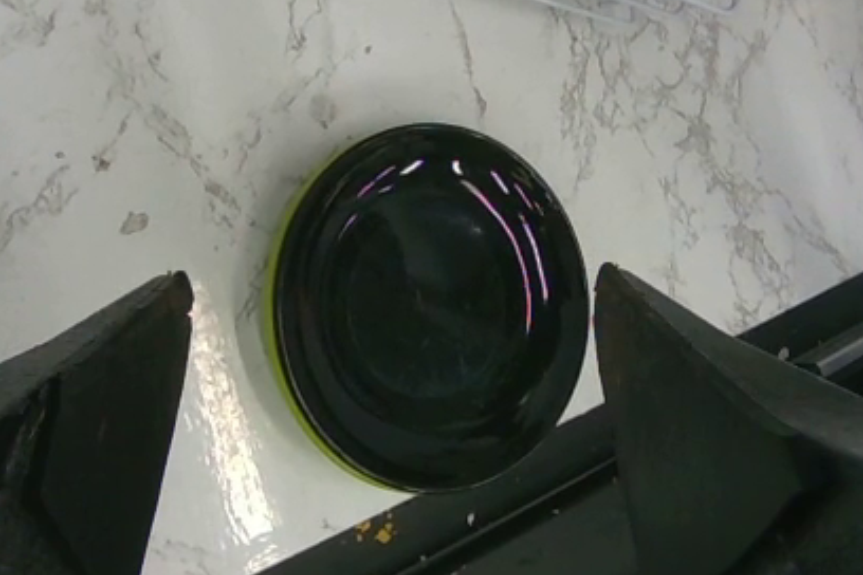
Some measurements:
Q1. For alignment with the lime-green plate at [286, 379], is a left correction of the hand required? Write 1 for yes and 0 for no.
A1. 1

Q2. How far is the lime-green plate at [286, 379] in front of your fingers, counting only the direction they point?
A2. 6.0 cm

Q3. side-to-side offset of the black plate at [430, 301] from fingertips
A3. 1.5 cm right

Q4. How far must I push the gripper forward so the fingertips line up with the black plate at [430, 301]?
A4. 10.8 cm

